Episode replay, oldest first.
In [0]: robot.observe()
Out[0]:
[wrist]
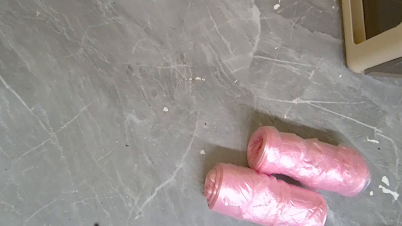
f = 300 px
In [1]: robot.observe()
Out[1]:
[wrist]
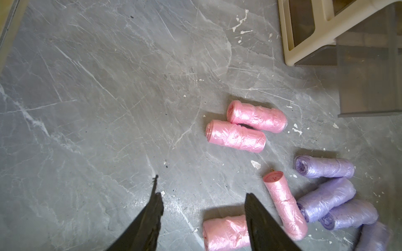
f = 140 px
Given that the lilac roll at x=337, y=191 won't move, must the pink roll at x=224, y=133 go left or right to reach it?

right

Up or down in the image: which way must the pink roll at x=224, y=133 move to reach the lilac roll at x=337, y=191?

down

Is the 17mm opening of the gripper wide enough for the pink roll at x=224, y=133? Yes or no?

no

